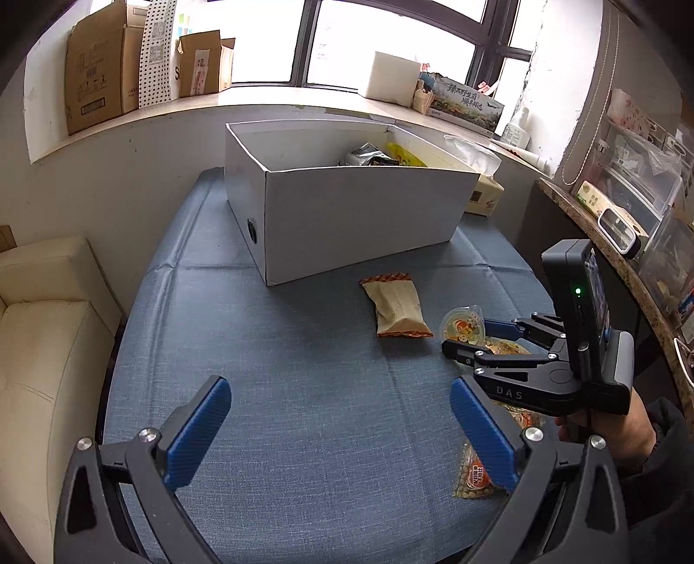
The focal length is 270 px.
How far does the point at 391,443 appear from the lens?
0.179 metres

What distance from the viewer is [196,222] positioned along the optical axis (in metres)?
0.309

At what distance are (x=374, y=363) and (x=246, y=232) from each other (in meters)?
0.198

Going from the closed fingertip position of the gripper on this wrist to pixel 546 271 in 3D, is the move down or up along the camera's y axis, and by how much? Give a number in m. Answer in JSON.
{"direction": "up", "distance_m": 0.052}

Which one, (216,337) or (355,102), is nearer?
(216,337)

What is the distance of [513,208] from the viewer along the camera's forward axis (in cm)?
62.8

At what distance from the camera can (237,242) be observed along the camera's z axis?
0.970 feet

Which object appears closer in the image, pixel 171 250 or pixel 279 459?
pixel 279 459

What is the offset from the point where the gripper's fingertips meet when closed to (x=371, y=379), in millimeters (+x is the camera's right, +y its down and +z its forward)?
(25, 30, 83)

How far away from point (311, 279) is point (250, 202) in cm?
10.1

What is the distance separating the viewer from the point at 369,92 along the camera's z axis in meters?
0.656

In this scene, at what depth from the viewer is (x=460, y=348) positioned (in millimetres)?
222

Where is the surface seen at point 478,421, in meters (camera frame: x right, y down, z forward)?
(0.050, 0.045, 0.082)

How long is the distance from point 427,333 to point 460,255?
0.180m

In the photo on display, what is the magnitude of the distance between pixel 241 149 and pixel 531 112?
0.945 m

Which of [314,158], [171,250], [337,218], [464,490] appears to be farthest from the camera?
[314,158]

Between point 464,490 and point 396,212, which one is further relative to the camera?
point 396,212

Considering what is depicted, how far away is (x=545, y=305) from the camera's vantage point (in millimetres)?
328

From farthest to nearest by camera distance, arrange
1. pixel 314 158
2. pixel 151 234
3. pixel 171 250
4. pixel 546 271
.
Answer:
pixel 151 234
pixel 314 158
pixel 171 250
pixel 546 271

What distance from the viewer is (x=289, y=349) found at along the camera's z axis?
0.219 meters

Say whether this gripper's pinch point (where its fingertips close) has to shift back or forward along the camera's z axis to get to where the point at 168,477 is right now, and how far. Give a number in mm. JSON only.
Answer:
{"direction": "back", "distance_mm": 79}

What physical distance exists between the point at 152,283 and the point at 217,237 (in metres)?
0.100

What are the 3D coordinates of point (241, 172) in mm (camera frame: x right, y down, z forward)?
(-102, -129, 234)

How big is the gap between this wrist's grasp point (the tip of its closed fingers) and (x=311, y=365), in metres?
0.088

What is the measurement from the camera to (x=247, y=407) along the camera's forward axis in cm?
17.9

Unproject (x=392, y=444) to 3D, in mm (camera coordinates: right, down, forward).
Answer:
(38, 109, 178)

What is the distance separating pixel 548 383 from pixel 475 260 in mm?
268
